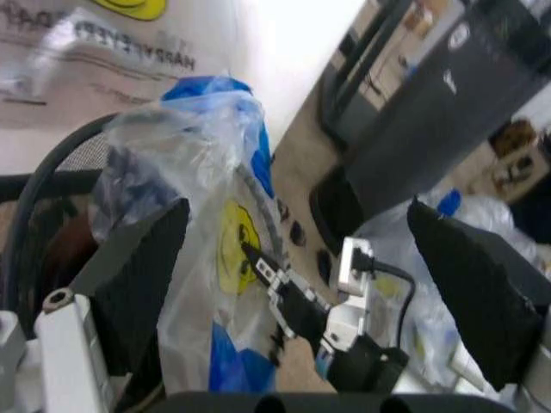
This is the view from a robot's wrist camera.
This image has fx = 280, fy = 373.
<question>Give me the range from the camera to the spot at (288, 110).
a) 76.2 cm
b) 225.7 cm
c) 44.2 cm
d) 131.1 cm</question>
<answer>a</answer>
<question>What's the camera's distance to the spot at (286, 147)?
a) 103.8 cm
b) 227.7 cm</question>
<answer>a</answer>
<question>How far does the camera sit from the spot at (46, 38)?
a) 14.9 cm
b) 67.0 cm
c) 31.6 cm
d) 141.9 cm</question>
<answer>c</answer>
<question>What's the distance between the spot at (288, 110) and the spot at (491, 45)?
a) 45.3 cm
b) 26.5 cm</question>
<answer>a</answer>
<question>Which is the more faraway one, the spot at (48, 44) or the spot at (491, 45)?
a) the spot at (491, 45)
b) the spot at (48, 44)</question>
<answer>a</answer>
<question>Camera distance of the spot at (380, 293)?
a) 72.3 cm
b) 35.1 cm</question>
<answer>a</answer>
